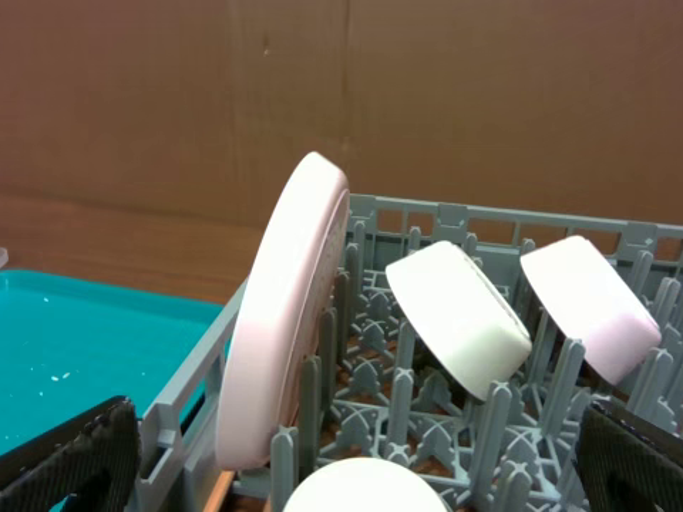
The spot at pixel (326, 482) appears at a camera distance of 6.2 inches.
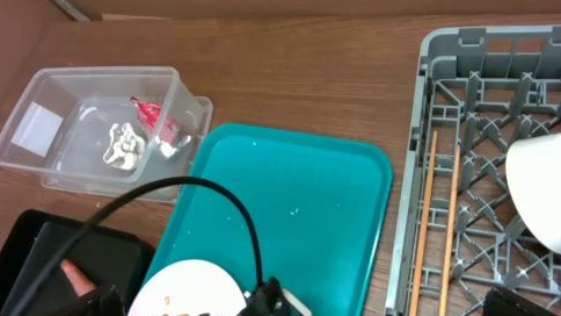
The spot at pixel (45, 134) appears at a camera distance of 27.8 inches.
